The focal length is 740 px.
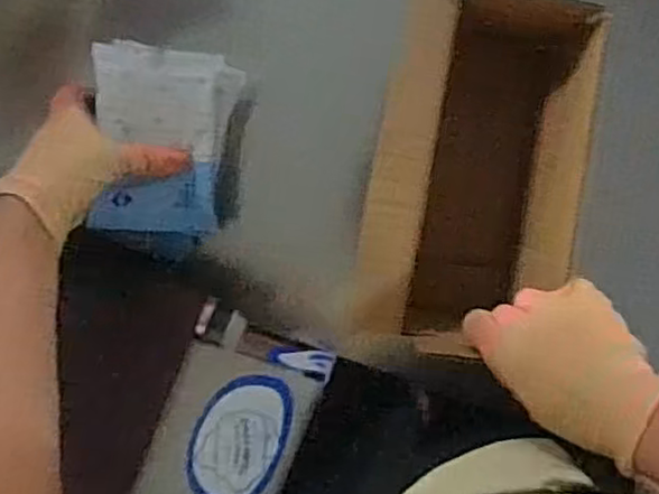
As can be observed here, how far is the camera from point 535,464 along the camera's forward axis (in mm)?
448

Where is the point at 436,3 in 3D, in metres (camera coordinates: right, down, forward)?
(0.070, -0.160, 0.466)

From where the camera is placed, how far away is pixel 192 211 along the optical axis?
58.7 cm

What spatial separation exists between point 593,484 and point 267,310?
1.023 ft

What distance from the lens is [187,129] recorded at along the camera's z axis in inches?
22.36

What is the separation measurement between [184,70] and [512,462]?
356 mm

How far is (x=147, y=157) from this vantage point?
0.545 metres

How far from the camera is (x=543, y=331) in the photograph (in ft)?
1.459

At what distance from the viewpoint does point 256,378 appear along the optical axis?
1.869ft

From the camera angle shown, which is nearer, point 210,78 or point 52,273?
point 52,273

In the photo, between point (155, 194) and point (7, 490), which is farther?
point (155, 194)

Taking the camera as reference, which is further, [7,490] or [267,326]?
[267,326]

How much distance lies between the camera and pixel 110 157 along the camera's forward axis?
519 millimetres

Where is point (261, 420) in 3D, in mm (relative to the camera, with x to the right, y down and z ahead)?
(-44, 124, 570)

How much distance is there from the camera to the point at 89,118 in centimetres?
55.7

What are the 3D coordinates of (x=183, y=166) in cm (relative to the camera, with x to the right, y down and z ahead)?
(-10.4, -6.1, 57.2)

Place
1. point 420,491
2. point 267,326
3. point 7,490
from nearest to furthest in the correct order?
point 7,490
point 420,491
point 267,326

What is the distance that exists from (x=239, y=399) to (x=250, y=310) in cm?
9.3

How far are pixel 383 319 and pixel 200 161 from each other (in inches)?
7.36

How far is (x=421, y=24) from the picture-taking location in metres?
0.473

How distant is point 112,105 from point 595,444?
0.398 m

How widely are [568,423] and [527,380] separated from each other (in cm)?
3.5

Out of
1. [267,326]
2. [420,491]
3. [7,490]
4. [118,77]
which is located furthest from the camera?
[267,326]
